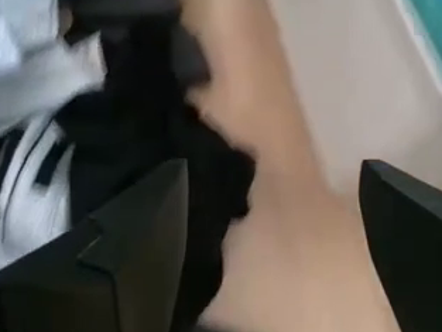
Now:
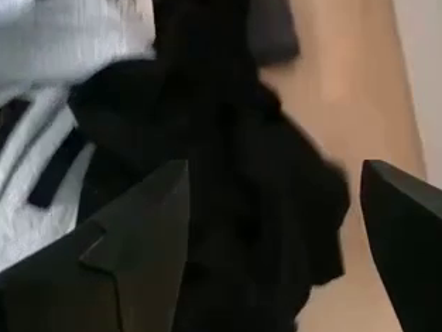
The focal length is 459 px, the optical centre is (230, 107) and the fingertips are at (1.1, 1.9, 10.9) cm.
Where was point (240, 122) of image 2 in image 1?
[170, 123]
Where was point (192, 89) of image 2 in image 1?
[135, 106]
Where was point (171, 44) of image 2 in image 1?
[117, 79]
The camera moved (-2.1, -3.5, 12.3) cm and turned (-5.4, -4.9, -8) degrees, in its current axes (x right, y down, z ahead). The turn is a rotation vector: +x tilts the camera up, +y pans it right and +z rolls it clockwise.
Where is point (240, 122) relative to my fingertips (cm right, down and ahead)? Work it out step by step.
Same point in image 1: (170, 123)
Lens distortion: small
Without the rotation = (170, 123) rotated by (5.4, 4.9, 8) degrees = (211, 74)
Disparity in y = 74 - 122 = -48 px
Pixels from centre = 74 - 107 = -33 px
Depth = (focal length * move down - pixels from centre * move ahead) / disparity = (459 * (-3.5) - (-33) * 12.3) / (-48) = (-1606.5 - (-405.9)) / (-48) = -1200.6 / (-48) = 25.0 cm
Right of the camera = (x - centre x) * depth / focal length = (240 - 230) * 25.0 / 459 = 0.5 cm
Down from the camera = (y - centre y) * depth / focal length = (122 - 107) * 25.0 / 459 = 0.8 cm
From the fingertips = (right, down, depth) - fingertips = (0.5, 0.8, 25.0) - (1.1, 1.9, 10.9) = (-0.6, -1.1, 14.1) cm
Between the fingers? no
